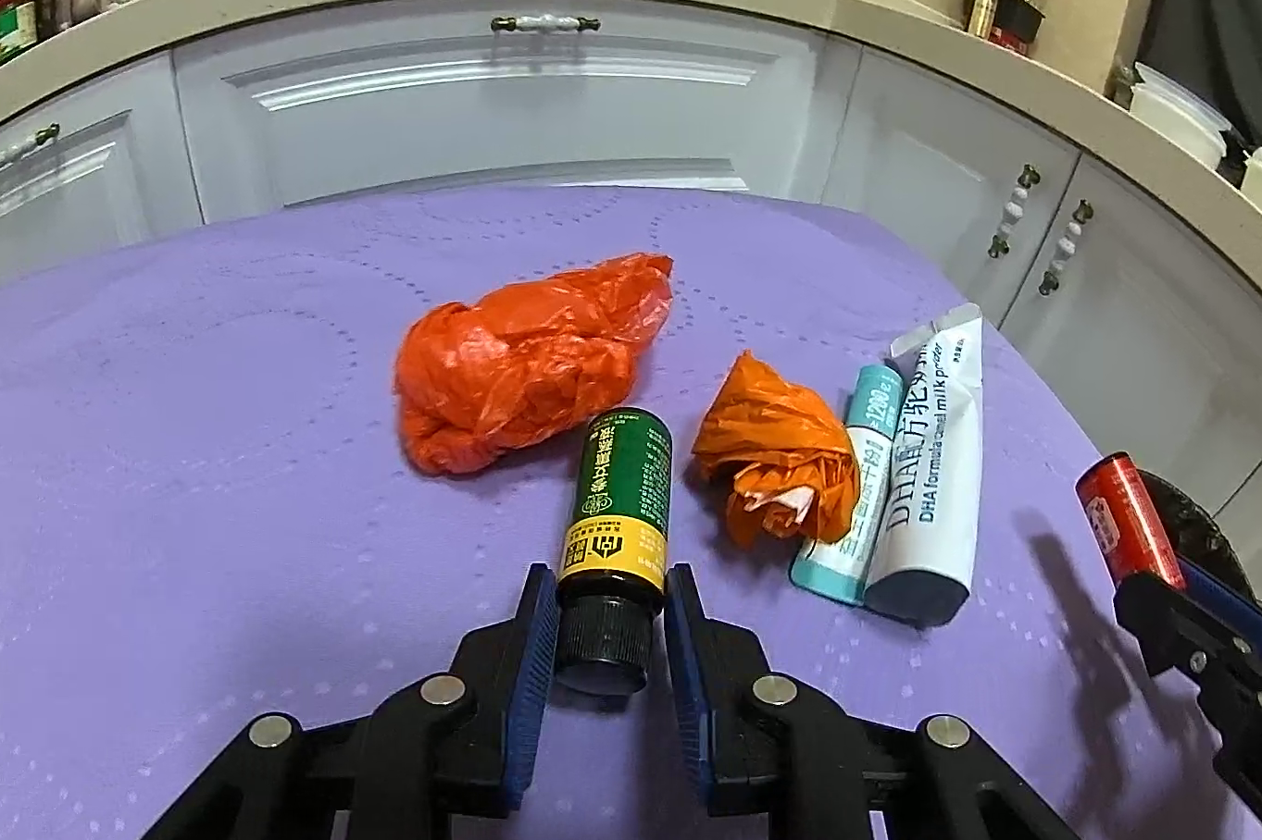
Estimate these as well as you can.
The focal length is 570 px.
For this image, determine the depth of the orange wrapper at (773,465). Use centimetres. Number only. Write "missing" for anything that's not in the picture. 14.1
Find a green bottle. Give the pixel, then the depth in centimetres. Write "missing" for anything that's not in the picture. (618,507), 12.4 centimetres
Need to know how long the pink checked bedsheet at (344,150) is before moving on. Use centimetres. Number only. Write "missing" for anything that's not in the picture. missing
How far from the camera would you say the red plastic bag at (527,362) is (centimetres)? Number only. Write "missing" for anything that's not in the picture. 14.4
